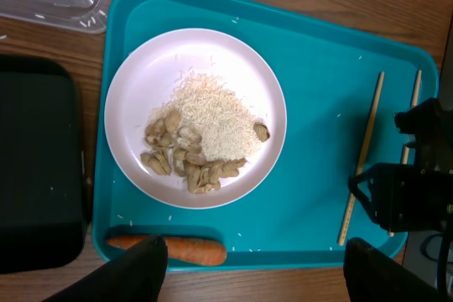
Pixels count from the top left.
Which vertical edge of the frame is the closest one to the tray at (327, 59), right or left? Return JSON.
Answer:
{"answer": "right"}
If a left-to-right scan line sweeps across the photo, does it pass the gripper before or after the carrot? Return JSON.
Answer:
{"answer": "after"}
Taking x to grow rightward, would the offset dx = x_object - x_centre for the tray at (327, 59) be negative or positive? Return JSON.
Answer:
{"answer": "positive"}
